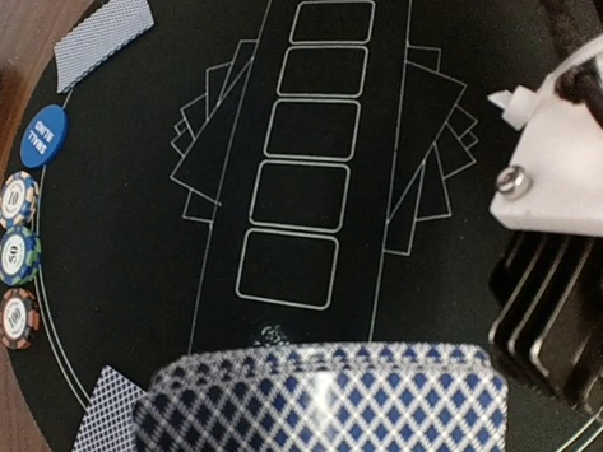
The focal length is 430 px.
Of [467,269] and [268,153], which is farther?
[268,153]

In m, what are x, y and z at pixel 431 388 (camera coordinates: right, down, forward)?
(0.020, 0.025, 0.061)

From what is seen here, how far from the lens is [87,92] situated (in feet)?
0.884

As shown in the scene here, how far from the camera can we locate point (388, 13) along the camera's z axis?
0.219m

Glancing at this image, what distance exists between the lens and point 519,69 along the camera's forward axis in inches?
7.51

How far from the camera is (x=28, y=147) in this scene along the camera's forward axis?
270 mm

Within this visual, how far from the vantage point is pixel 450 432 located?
6.1cm

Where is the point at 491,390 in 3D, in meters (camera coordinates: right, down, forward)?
(0.031, 0.027, 0.062)

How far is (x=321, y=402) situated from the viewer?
2.39 inches

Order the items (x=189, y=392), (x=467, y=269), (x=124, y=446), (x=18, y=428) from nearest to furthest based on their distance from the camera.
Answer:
(x=189, y=392), (x=467, y=269), (x=124, y=446), (x=18, y=428)

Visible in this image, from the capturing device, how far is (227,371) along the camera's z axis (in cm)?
6.2

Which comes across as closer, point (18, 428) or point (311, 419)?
point (311, 419)

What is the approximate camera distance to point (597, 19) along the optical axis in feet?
0.608

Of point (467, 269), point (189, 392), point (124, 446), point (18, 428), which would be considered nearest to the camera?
point (189, 392)

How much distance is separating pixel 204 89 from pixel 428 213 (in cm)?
14.5

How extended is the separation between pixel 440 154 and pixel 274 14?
13.4cm

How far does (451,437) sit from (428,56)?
0.194 metres

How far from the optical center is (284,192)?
207 mm

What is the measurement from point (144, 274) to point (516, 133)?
0.201m

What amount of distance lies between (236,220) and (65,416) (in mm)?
158

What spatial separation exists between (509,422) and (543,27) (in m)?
0.203

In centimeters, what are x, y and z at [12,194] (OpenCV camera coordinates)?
(-20.2, -2.5, 25.4)

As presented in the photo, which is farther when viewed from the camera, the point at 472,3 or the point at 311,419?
the point at 472,3
